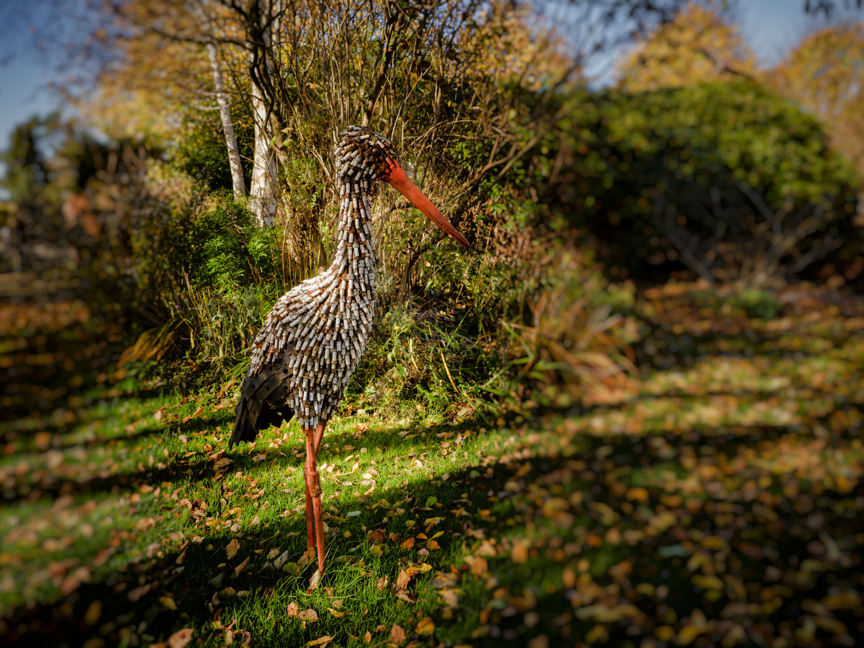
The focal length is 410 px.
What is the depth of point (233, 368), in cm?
183.9
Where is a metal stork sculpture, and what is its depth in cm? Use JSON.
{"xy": [325, 320], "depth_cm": 126.1}
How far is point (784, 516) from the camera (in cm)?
79.2
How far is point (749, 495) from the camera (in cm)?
82.1
